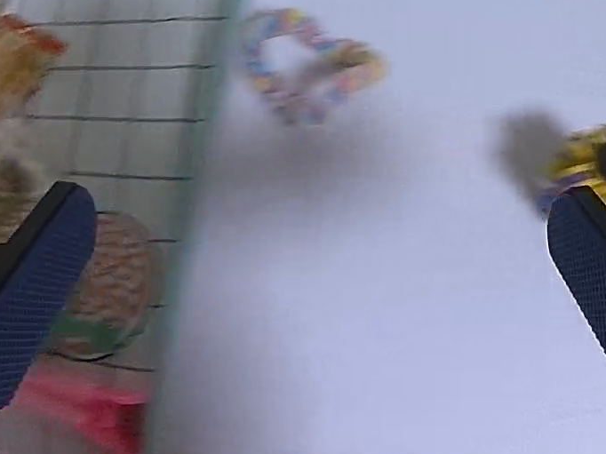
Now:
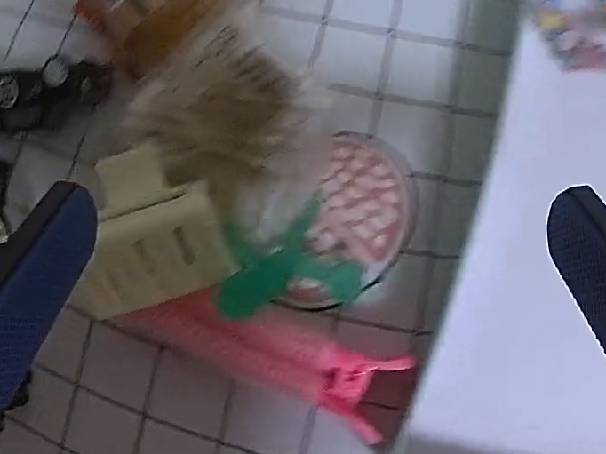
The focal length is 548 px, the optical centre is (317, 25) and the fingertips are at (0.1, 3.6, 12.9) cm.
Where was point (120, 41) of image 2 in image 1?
out of view
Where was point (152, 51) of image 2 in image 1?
out of view
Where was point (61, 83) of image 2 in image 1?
out of view
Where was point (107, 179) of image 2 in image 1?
out of view
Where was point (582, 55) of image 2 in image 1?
[290, 110]
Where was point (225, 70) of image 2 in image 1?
out of view
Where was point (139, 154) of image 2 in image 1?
out of view
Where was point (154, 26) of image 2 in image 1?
out of view
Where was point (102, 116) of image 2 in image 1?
out of view
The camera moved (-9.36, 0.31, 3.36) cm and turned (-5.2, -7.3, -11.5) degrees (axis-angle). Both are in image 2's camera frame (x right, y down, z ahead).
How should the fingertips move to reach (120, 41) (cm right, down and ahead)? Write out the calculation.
Match in image 1: out of view, so can't triangulate
Depth: about 21.2 cm
Right of the camera: about -8.0 cm
Down from the camera: about 0.6 cm
From the fingertips = (right, down, depth) - fingertips = (-8.0, 0.6, 21.2) - (0.1, 3.6, 12.9) = (-8.1, -3.0, 8.3) cm
Would closing now pinch that exact spot? no
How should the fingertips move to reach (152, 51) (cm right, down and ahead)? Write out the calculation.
Match in image 1: out of view, so can't triangulate
Depth: about 21.4 cm
Right of the camera: about -6.6 cm
Down from the camera: about 1.1 cm
From the fingertips = (right, down, depth) - fingertips = (-6.6, 1.1, 21.4) - (0.1, 3.6, 12.9) = (-6.7, -2.5, 8.5) cm
Would closing now pinch that exact spot? no
